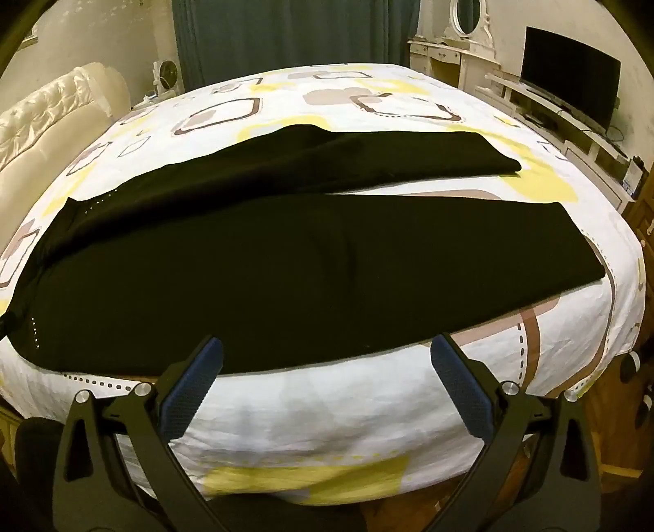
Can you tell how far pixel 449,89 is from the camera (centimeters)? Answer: It's 68.9 cm away.
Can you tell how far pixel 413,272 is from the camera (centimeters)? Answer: It's 18.6 cm away.
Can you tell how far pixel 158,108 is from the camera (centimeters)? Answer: It's 94.1 cm away.
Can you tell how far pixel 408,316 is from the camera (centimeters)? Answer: It's 16.3 cm away.
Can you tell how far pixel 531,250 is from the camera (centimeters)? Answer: It's 19.5 cm away.
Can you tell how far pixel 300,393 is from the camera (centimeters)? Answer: It's 14.0 cm away.
